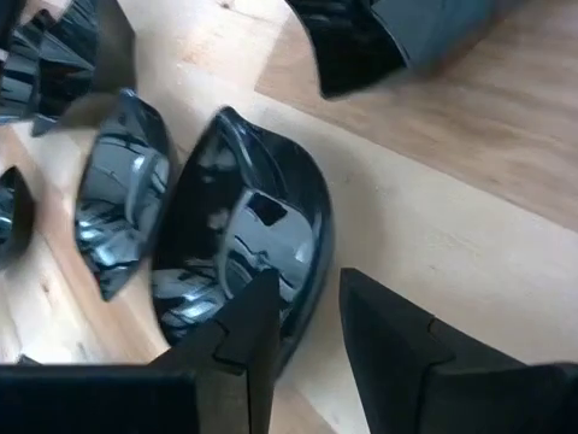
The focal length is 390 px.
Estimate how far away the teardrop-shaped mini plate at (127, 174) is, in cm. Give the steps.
True span ≈ 9.4 cm
Edges: (98, 282), (148, 106)
Apparent span = √((148 - 98)² + (282 - 106)²) = 183 px
Depth = focal length · true span / apparent span = 390 · 9.4 / 183 = 20.0 cm
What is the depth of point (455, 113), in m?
0.12
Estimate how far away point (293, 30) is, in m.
0.17
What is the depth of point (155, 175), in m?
0.19
